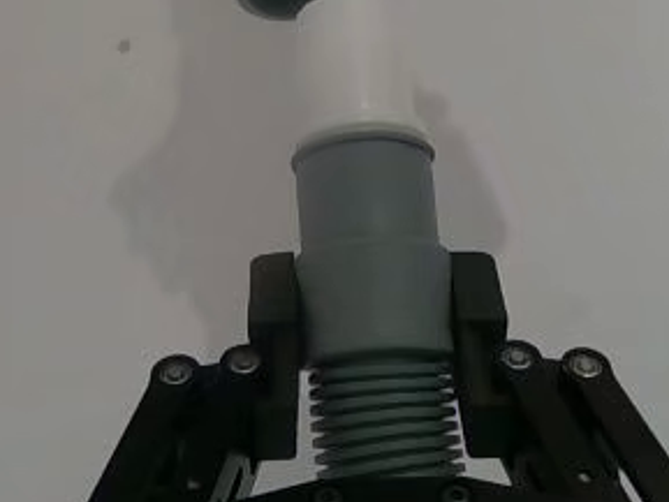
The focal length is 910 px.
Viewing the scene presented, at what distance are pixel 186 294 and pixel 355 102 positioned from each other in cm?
16.2

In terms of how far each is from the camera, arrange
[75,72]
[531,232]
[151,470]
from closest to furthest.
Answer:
1. [151,470]
2. [531,232]
3. [75,72]

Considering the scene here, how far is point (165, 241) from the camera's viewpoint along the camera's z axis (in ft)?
1.08

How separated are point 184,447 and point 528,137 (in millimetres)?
203

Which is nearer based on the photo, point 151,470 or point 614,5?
point 151,470

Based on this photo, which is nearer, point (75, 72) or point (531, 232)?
point (531, 232)

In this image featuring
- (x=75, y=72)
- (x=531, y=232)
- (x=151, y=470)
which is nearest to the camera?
(x=151, y=470)

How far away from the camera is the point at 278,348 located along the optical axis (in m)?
0.16

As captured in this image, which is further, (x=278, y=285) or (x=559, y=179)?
(x=559, y=179)

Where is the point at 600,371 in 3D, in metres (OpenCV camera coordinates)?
(0.046, 0.021, 0.160)

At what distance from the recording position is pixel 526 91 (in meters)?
0.32

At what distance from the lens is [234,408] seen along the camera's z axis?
155 millimetres

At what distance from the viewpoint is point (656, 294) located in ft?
0.94

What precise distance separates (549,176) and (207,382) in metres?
0.18

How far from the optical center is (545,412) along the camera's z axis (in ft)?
0.51

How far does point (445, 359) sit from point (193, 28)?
24.0 centimetres

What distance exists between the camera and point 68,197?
1.135 ft

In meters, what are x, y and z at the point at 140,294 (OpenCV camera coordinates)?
(-0.068, 0.015, 0.323)

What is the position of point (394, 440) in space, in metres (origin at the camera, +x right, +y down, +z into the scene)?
(0.010, 0.032, 0.158)

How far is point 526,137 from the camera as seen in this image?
316 millimetres

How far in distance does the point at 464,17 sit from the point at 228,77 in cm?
9.4

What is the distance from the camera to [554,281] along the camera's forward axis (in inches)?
11.61

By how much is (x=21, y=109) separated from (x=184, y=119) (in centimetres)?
7.2
